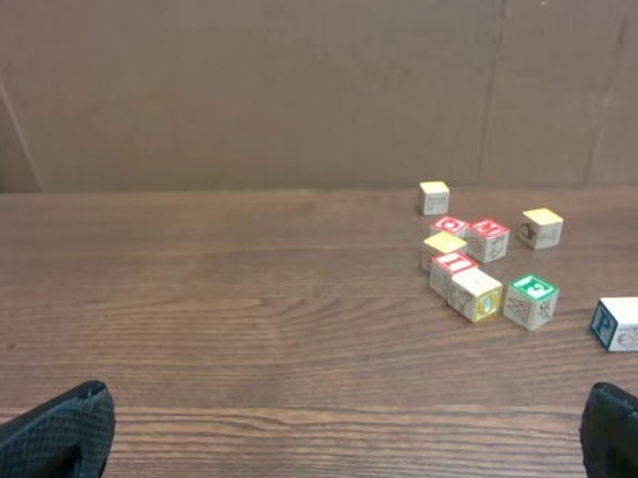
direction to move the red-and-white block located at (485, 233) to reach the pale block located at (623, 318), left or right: right
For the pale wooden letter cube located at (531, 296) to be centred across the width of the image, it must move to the left.
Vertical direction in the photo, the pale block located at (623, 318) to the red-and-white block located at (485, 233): up.
